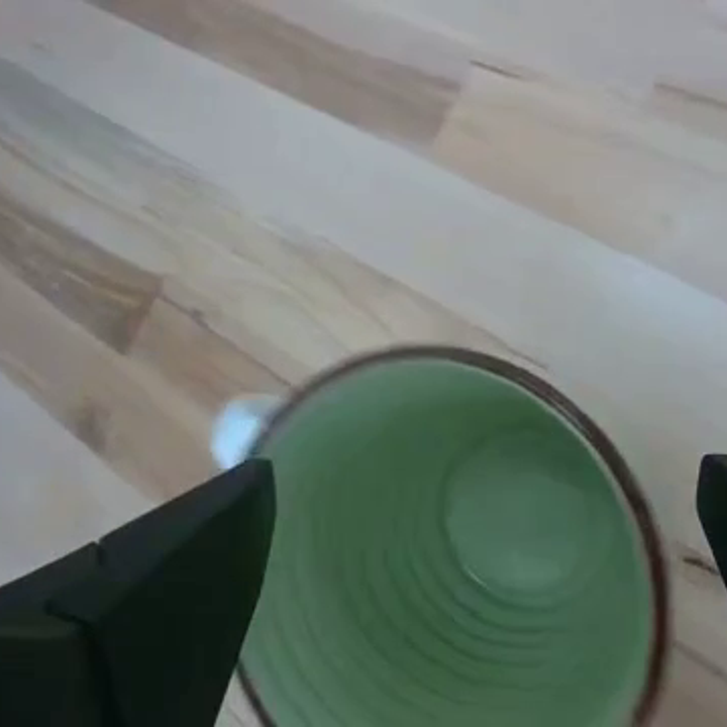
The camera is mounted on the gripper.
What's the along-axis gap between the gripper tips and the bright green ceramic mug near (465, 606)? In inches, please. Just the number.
2.5
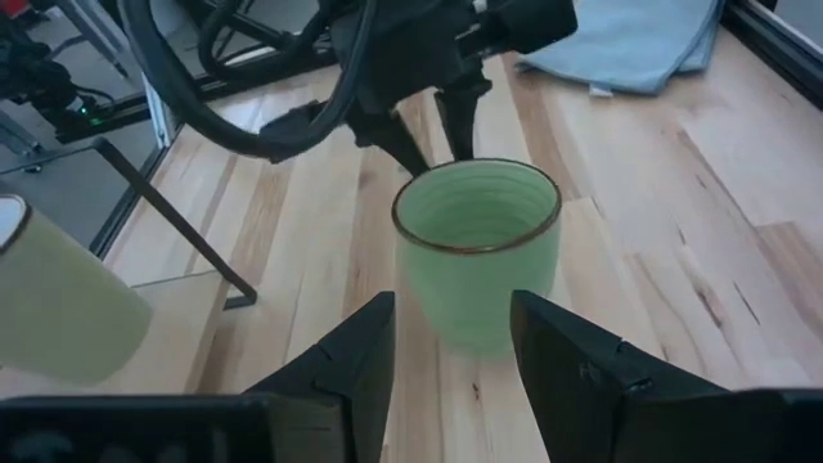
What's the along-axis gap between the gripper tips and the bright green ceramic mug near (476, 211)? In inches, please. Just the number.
6.2
